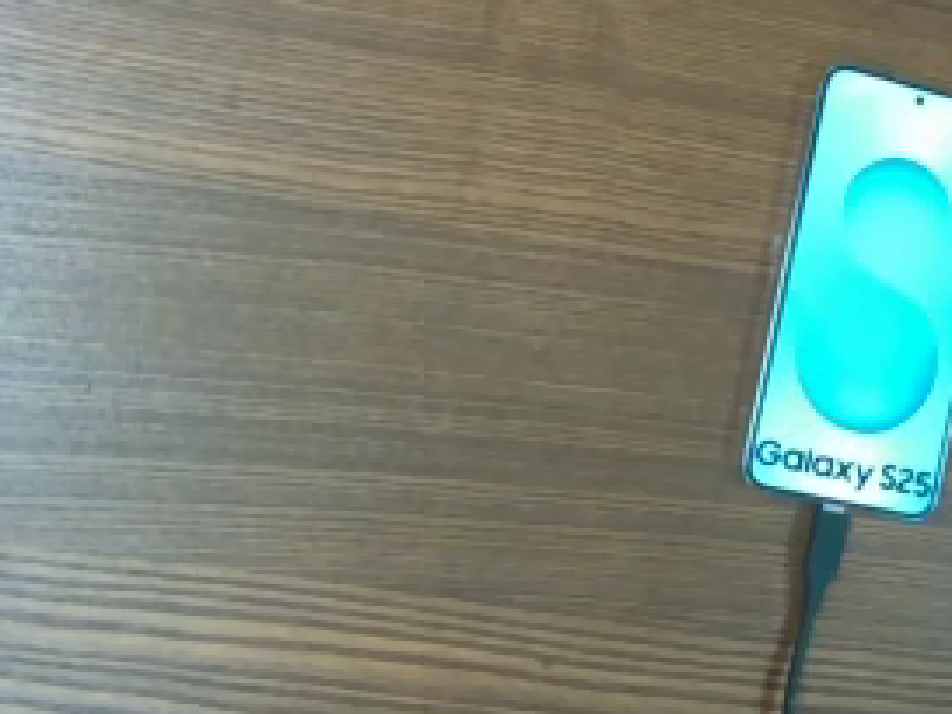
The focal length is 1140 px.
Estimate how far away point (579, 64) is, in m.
0.373
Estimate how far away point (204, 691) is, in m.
0.359
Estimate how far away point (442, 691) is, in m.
0.373
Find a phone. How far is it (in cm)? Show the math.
Position in the image: (869, 341)
Edge pixels: (837, 500), (920, 88)
Size in pixels = √((920 − 837)² + (500 − 88)²) = 420 px
True size ≈ 14.4 cm
Distance from the camera = focal length × true size ÷ size in pixels = 1140 × 14.4 ÷ 420 = 39.1 cm
